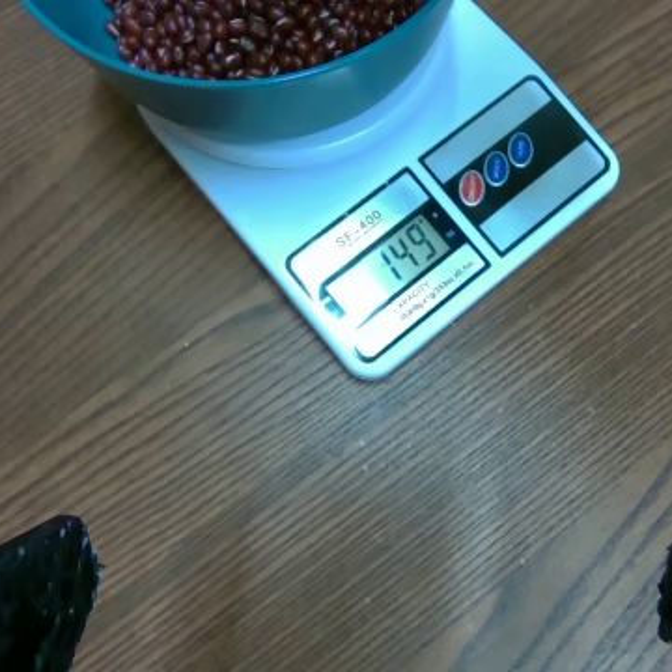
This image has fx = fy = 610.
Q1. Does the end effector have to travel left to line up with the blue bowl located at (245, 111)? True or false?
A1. True.

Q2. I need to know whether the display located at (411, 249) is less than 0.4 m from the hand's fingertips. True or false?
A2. True.

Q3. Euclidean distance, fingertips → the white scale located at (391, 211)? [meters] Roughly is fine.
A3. 0.18 m.

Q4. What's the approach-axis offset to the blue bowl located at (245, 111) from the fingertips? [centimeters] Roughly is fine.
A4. 14 cm.

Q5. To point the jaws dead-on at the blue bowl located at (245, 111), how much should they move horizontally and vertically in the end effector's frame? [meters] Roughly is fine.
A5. Left 0.05 m; up 0.05 m.

